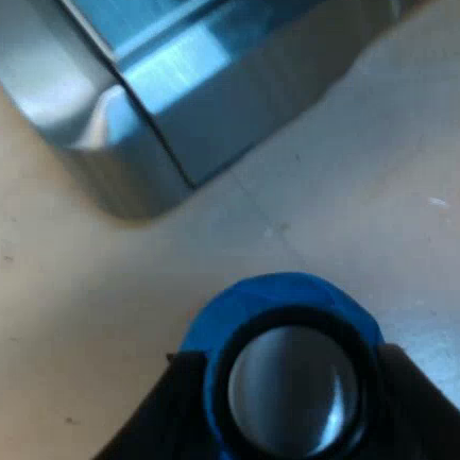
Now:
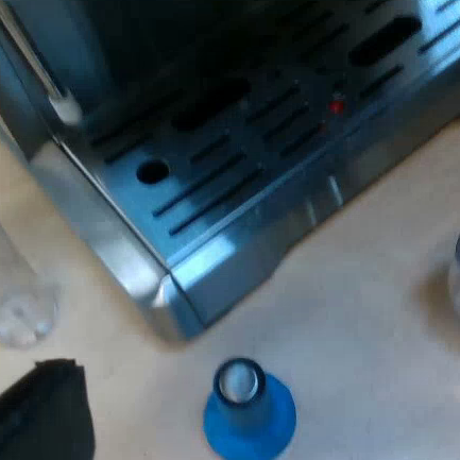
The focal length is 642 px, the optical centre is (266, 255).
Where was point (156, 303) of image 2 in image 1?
[88, 137]
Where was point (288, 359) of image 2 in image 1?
[343, 255]
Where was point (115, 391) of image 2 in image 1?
[17, 295]
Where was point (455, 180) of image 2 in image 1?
out of view
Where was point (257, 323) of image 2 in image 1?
[288, 183]
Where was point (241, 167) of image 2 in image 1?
out of view
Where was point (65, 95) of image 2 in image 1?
out of view
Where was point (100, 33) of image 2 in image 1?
out of view
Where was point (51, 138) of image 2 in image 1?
out of view
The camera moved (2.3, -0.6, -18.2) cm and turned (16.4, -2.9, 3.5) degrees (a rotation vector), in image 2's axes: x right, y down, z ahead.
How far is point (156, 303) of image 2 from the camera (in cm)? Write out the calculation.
Match in image 1: (88, 137)
Lens distortion: small
Corrected for the turn = (88, 137) rotated by (-16.4, 2.9, -3.5) degrees = (123, 332)
Shift in x = 123 − 156 = -33 px
Pixels from centre = 123 − 266 = -143 px
Depth = (focal length × move right − pixels from centre × move ahead) ÷ shift = (642 × 2.3 − (-143) × (-18.2)) ÷ (-33) = (1476.6 − 2602.6) ÷ (-33) = -1126 ÷ (-33) = 34.1 cm
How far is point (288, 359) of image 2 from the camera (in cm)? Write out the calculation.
Match in image 1: (343, 255)
Lens distortion: small
Corrected for the turn = (343, 255) rotated by (-16.4, 2.9, -3.5) degrees = (386, 439)
Shift in x = 386 − 288 = 98 px
Pixels from centre = 386 − 266 = 120 px
Depth = (focal length × move right − pixels from centre × move ahead) ÷ shift = (642 × 2.3 − 120 × (-18.2)) ÷ 98 = (1476.6 − (-2184)) ÷ 98 = 3660.6 ÷ 98 = 37.4 cm
